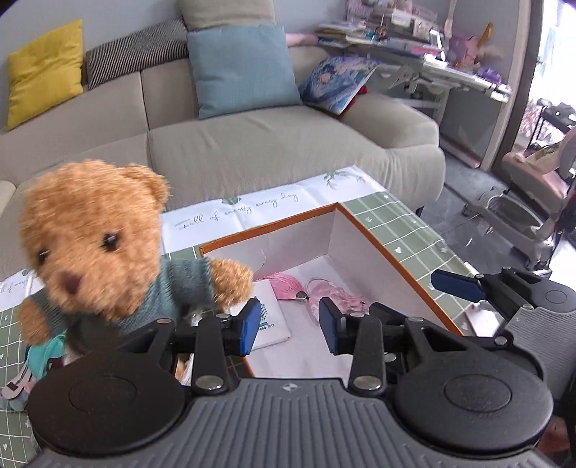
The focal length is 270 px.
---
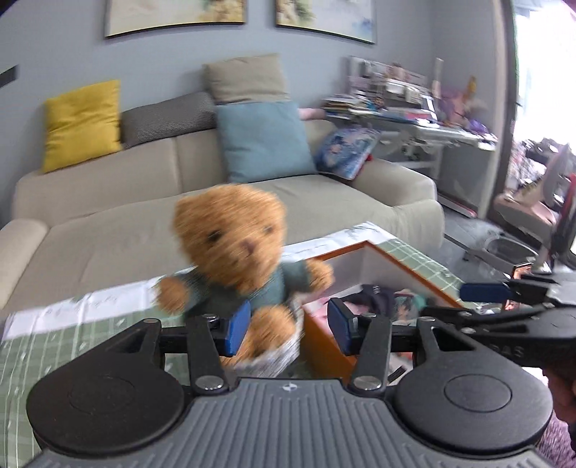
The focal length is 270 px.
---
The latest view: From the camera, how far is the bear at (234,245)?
0.230 meters
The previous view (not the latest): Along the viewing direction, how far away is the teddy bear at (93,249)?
0.118 meters
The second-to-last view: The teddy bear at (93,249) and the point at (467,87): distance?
1.684 meters
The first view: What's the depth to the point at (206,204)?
0.569 meters
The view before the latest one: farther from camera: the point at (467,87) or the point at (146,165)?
The point at (467,87)
